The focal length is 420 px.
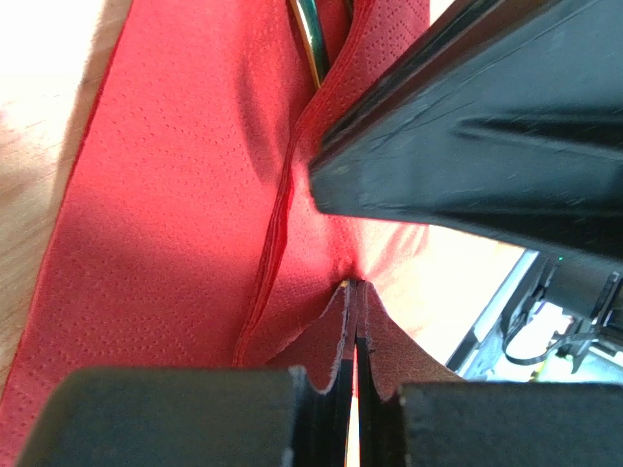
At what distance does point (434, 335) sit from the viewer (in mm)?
256

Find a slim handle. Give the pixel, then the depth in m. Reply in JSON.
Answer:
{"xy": [310, 39], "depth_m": 0.094}

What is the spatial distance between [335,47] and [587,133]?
6.0 cm

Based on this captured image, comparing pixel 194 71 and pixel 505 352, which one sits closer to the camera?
pixel 194 71

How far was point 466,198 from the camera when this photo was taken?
8.5 centimetres

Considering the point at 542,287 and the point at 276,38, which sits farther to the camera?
the point at 542,287

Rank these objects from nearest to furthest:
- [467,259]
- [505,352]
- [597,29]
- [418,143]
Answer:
[597,29]
[418,143]
[467,259]
[505,352]

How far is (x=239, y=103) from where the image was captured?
0.292ft

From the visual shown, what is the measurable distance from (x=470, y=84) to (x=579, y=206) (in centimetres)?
3.7

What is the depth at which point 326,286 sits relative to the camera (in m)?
0.14

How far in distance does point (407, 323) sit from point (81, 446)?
19.3 centimetres

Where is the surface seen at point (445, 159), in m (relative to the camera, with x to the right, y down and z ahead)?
(0.026, -0.014, 0.079)

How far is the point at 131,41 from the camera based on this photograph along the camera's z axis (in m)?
0.07

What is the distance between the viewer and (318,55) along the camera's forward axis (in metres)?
0.10

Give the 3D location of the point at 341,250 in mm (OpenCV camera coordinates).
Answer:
(10, 5, 134)

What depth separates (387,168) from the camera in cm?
8.3

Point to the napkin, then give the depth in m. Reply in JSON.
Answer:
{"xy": [180, 224], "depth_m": 0.092}

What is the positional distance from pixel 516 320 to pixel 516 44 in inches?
15.87

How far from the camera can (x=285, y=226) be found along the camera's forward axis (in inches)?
4.44
